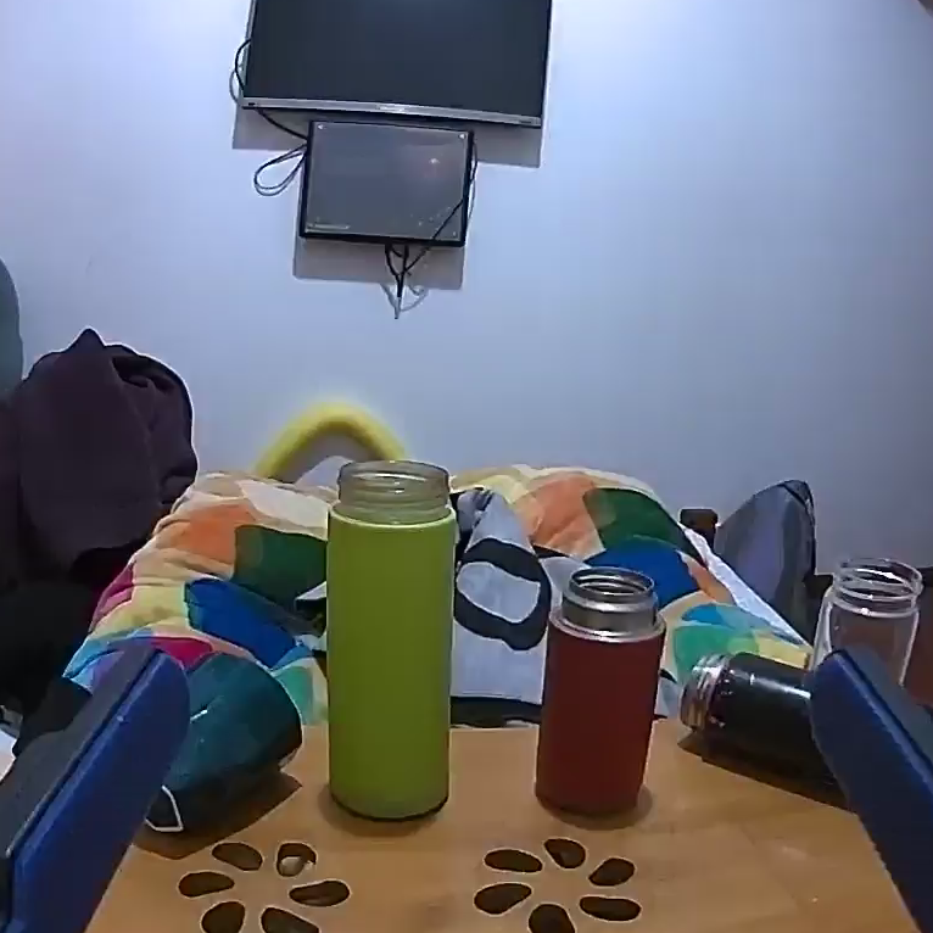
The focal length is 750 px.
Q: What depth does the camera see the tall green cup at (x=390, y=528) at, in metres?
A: 0.34 m or so.
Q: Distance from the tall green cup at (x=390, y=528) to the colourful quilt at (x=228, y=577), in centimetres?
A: Close to 59 cm.
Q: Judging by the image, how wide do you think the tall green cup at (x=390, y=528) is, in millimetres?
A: I'd estimate 60 mm.
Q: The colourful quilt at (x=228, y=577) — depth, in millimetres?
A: Roughly 843 mm from the viewpoint.
